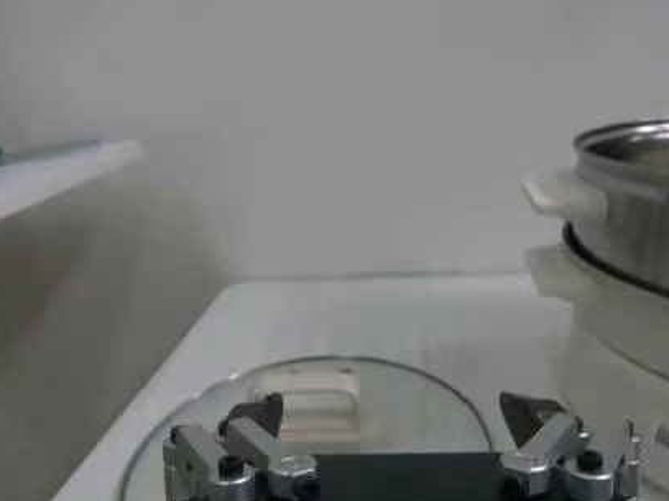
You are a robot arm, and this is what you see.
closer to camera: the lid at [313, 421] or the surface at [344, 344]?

The lid at [313, 421].

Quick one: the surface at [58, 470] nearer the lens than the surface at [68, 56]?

No.

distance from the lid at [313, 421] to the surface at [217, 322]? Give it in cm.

29.3 cm.

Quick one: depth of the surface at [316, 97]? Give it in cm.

69.3 cm.

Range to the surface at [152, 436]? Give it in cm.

44.8 cm.

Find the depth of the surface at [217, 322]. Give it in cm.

66.1 cm.

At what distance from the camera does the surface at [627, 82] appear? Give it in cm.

63.9 cm.

